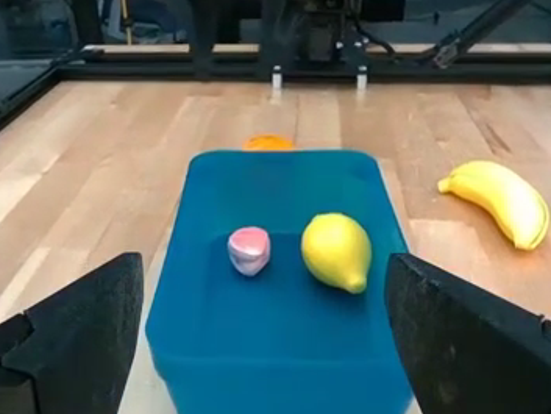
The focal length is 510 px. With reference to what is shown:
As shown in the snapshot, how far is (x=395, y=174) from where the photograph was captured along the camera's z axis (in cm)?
46.8

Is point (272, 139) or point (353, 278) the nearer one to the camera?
point (353, 278)

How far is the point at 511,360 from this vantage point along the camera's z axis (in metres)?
0.07

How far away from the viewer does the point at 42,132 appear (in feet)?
1.79

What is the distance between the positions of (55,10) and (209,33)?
3.52 m

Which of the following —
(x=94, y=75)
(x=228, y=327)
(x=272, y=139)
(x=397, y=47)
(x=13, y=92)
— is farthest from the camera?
(x=397, y=47)

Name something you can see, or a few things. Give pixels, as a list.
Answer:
- tupperware [280,349]

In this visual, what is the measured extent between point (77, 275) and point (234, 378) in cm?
18.4

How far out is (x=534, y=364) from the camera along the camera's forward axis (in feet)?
0.22

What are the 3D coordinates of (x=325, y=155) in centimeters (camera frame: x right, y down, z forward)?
(3.4, -3.6, 36.0)

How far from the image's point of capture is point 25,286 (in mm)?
334

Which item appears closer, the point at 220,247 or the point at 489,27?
the point at 220,247

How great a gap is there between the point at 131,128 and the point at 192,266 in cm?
28.8

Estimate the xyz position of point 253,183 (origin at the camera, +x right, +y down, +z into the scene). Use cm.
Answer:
(-1.7, -1.7, 36.5)

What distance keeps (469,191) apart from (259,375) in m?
0.28

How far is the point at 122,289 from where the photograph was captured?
0.280 ft

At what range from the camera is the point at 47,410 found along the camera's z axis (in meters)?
0.06

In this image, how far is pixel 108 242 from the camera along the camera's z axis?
14.90 inches
